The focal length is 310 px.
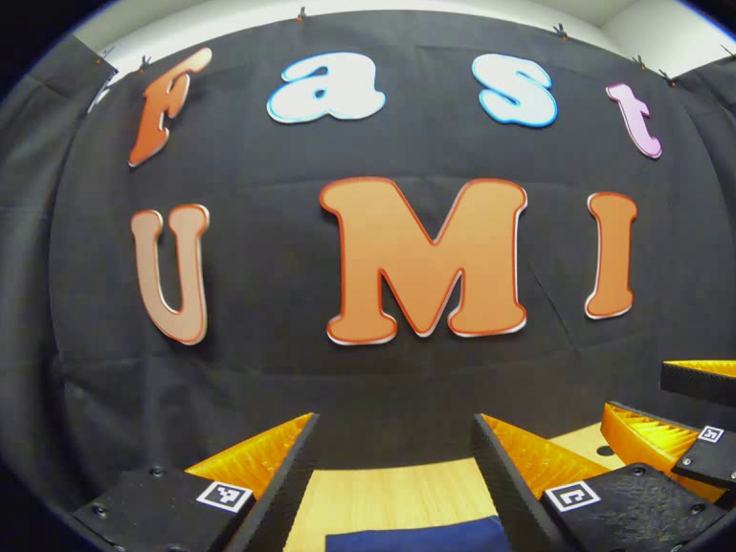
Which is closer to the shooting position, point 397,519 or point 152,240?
point 397,519

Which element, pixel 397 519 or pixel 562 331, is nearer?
pixel 397 519

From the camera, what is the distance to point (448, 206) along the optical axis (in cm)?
54.4

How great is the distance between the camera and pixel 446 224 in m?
0.543

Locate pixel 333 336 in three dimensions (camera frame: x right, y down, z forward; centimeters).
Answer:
(-6.6, 12.8, 56.5)

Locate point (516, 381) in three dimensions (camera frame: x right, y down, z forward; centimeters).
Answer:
(33.0, 26.8, 59.2)

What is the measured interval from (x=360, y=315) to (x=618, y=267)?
25.38 inches

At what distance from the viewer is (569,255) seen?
0.572 meters

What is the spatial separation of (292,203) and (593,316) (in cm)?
73.2

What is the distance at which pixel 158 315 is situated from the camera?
577mm

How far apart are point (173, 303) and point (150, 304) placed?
7.8 centimetres

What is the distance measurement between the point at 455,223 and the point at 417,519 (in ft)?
2.296

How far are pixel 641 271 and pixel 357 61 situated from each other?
939 mm

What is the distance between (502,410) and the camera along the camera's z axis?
1.966ft

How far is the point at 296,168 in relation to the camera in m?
0.538

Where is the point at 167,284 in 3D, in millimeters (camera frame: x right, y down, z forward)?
(-445, 16, 572)

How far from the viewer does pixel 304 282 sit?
1.842 ft

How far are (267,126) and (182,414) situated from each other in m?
0.791

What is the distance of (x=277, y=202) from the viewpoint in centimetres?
54.3

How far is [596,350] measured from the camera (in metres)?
0.606
